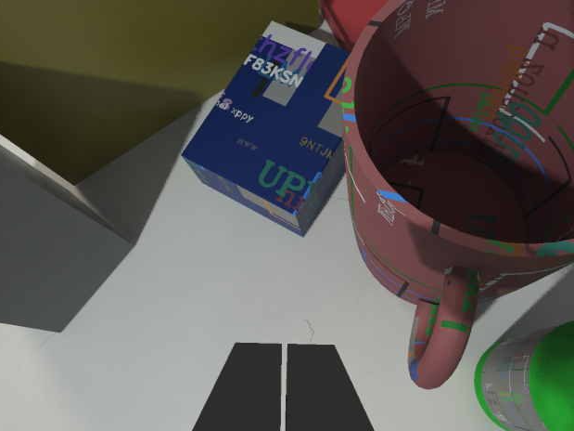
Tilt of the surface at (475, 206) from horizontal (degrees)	0 deg
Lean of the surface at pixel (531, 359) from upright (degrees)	1 deg
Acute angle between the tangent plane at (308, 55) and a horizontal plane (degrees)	0 deg
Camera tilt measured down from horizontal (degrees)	70 deg
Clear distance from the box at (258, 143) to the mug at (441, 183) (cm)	1.3 centimetres
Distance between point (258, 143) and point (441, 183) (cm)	9.8 centimetres
